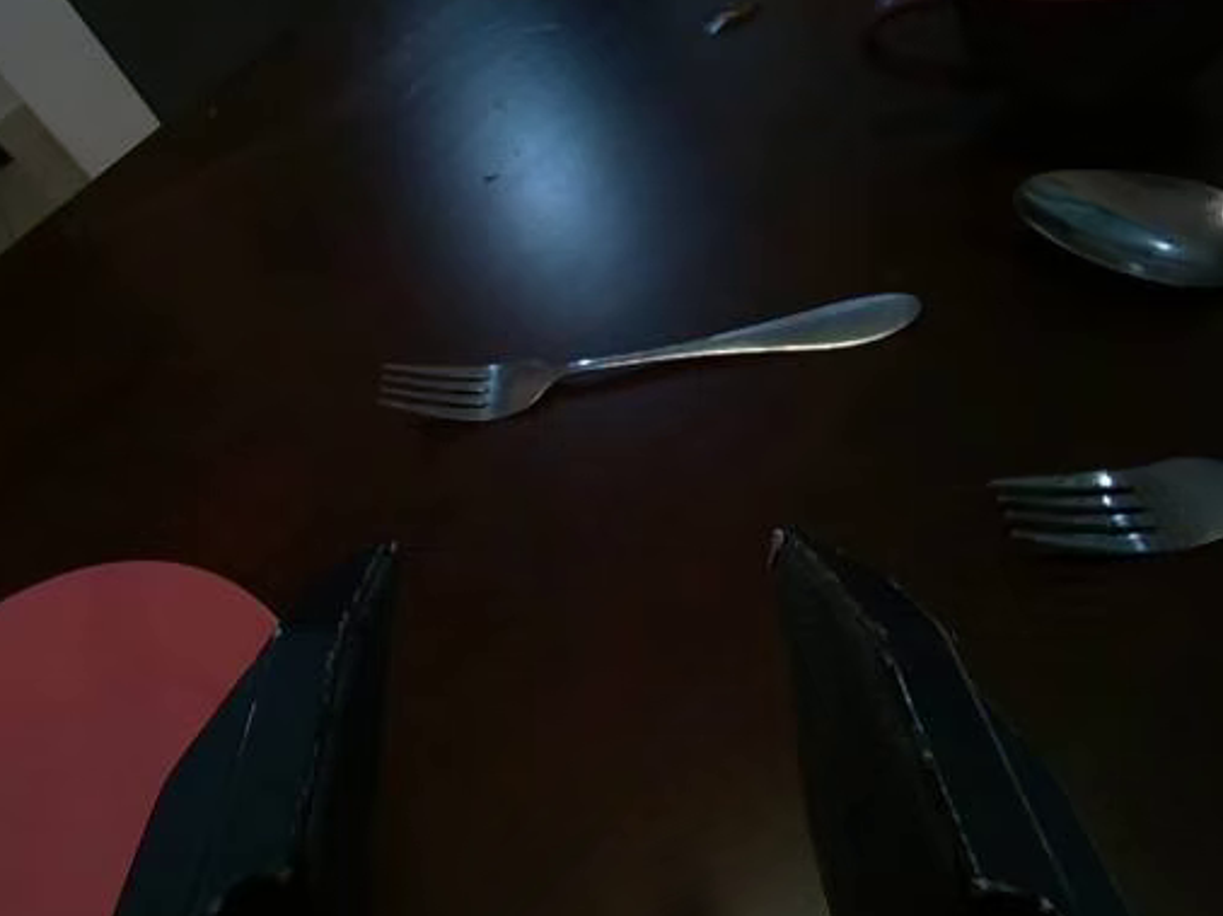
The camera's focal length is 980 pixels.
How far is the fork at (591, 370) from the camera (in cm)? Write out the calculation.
Real size ≈ 17.2 cm
Opposite edges: (380, 400), (904, 326)
Size in the image = √((904 - 380)² + (400 - 326)²) = 529 px
Distance from the camera = focal length · real size / size in the image = 980 · 17.2 / 529 = 31.9 cm
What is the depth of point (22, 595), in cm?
34.6
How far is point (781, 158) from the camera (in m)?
0.34
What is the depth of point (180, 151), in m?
0.53
